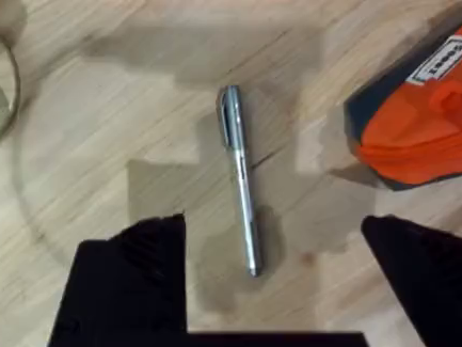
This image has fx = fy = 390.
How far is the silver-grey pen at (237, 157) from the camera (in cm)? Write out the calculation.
True size ≈ 14.0 cm
Edge pixels: (226, 87), (258, 275)
Size in pixels = √((258 - 226)² + (275 - 87)²) = 191 px
Distance = focal length × true size / size in pixels = 390 × 14.0 / 191 = 28.6 cm
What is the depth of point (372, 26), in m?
0.271
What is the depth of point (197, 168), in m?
0.288
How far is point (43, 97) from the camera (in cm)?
27.8
